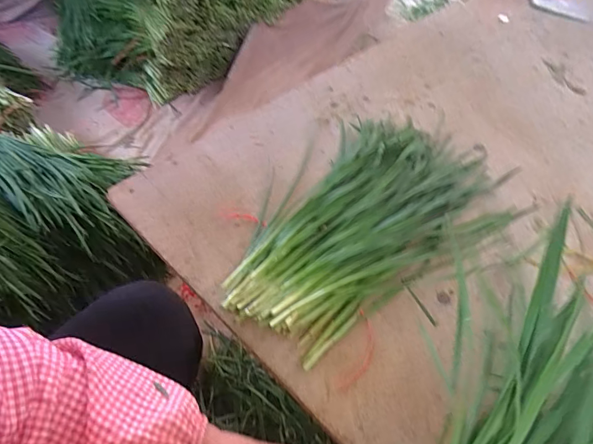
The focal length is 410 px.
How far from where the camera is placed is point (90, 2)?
1.147m

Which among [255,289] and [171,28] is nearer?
[255,289]

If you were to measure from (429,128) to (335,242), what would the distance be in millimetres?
337

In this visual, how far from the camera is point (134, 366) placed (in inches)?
14.14

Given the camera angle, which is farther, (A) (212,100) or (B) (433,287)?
(A) (212,100)

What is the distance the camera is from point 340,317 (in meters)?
0.479

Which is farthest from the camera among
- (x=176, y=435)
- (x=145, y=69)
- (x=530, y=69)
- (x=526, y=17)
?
(x=145, y=69)

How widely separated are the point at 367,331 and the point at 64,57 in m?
1.315

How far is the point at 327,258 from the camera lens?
1.615 feet

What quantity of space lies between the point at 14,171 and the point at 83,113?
53.1 cm

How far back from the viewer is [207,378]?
2.581 feet

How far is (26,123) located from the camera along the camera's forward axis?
95.5cm

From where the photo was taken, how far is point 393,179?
23.67 inches

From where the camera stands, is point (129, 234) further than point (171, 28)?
No

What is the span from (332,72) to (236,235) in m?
0.420

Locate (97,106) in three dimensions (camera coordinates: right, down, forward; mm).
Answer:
(-603, -351, 1188)

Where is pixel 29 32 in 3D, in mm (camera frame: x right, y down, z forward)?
(-911, -647, 1323)

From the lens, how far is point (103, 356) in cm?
35.2

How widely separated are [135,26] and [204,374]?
93.2cm

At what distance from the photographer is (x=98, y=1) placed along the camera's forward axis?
3.746ft

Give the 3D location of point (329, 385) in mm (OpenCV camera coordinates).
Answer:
(35, 176, 438)

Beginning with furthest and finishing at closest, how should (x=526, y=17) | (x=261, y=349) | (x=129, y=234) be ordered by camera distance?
(x=526, y=17), (x=129, y=234), (x=261, y=349)

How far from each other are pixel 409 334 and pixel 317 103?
1.402 feet
